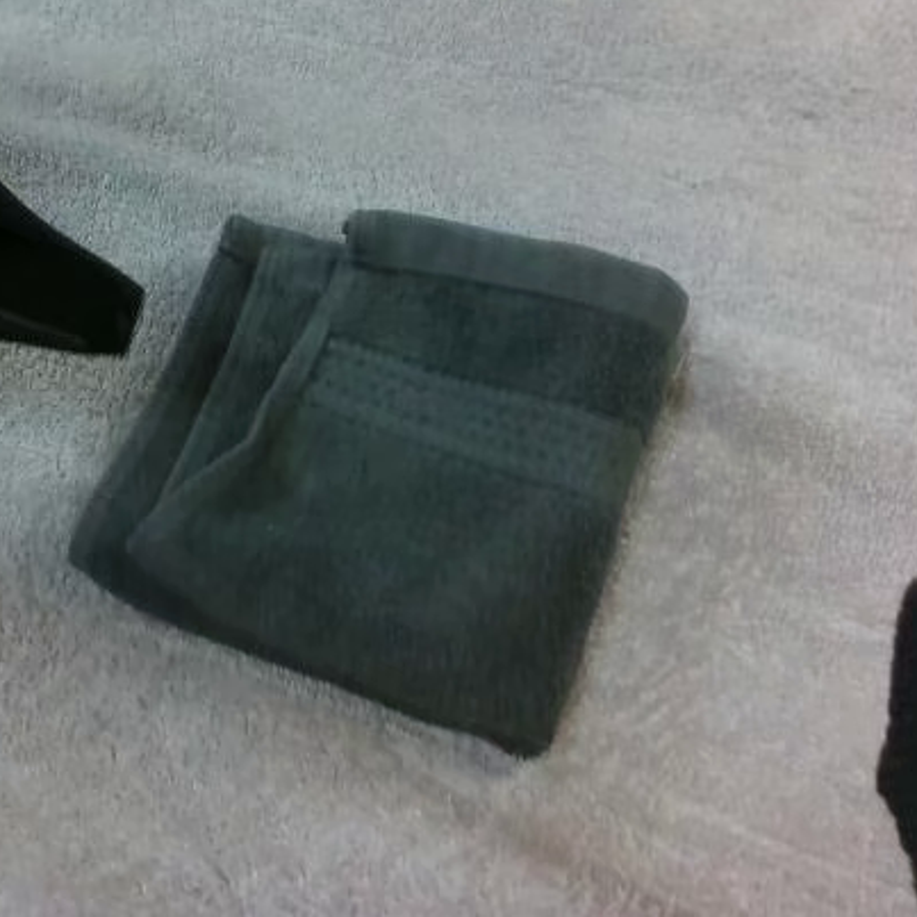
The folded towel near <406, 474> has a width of 6.3 inches.
